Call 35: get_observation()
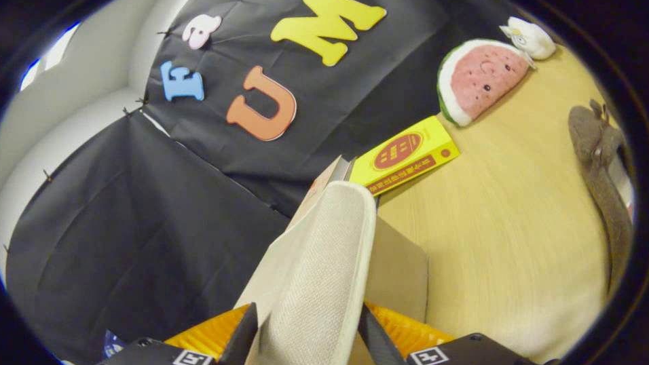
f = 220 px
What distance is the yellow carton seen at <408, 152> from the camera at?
Estimated at 45.5 centimeters.

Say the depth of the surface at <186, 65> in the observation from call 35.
About 76.2 centimeters from the camera.

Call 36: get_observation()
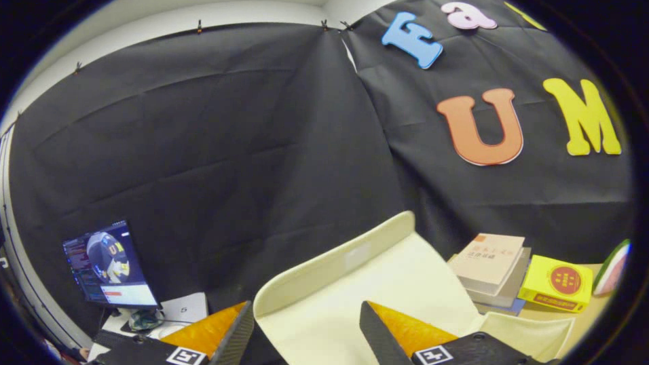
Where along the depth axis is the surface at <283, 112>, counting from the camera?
I'd estimate 84.1 centimeters.

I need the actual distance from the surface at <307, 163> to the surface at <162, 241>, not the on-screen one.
Somewhere around 67.1 centimeters.

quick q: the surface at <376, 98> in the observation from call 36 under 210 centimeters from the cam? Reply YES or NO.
YES

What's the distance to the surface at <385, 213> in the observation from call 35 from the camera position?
The depth is 48.9 centimeters.

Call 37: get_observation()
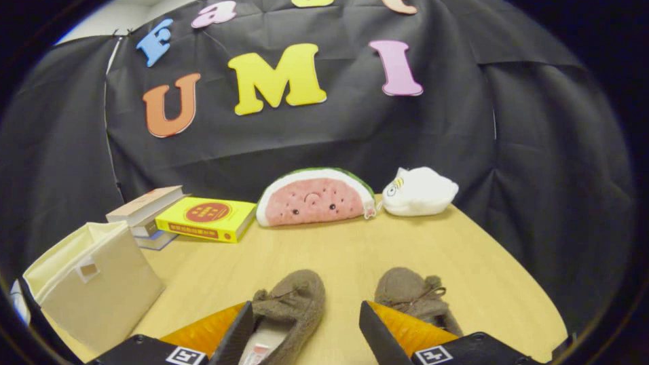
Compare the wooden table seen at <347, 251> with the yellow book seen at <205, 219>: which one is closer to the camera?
Pretty sure it's the wooden table.

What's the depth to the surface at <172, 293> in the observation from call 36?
Depth: 60.7 centimeters.

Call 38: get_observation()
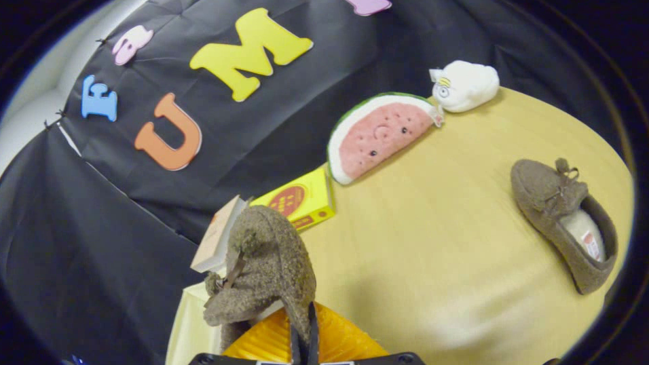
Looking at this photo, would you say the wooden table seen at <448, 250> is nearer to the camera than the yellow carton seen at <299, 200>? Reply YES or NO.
YES

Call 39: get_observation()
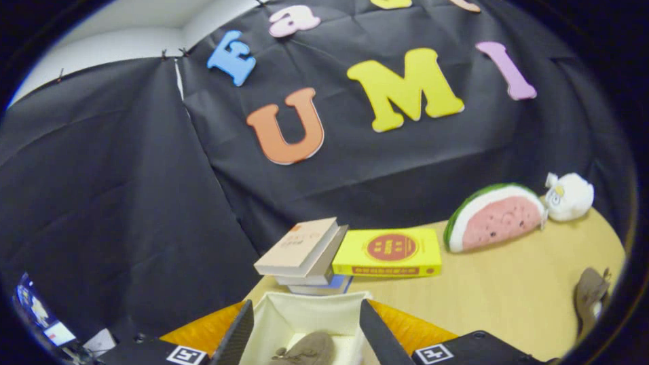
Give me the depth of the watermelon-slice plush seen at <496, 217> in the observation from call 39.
That's 40.9 centimeters.

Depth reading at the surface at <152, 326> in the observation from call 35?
51.0 centimeters from the camera.

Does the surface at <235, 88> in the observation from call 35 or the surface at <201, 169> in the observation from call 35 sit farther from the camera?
The surface at <201, 169> in the observation from call 35 is more distant.

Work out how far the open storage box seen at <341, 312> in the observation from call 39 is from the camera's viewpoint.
Approximately 27.2 centimeters.

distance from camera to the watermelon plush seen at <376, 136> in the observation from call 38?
Roughly 47.7 centimeters from the viewpoint.

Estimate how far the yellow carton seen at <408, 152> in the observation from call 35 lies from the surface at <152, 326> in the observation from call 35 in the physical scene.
I'd say 124.4 centimeters.

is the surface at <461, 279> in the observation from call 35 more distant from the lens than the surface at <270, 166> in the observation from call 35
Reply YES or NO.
NO

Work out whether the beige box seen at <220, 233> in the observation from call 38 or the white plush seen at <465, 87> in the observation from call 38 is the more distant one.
the beige box

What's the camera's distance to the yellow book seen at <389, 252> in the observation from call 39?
It's about 49.9 centimeters away.

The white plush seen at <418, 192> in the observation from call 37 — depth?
Close to 50.5 centimeters.

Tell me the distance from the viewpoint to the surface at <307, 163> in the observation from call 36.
86.7 centimeters from the camera.

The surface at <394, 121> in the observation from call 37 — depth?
Estimated at 79.6 centimeters.

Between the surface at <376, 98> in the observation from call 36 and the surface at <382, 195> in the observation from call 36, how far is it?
Around 57.0 centimeters, point to point.

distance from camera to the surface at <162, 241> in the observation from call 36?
Roughly 61.6 centimeters from the viewpoint.

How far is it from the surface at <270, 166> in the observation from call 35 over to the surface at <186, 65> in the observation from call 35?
That's roughly 77.7 centimeters.

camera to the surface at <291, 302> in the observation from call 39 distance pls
Looks like 30.0 centimeters.

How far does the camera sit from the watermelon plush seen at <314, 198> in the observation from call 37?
Around 53.7 centimeters.

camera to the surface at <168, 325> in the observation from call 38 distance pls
It's 62.2 centimeters away.

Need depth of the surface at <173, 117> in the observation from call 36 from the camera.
Roughly 64.1 centimeters.

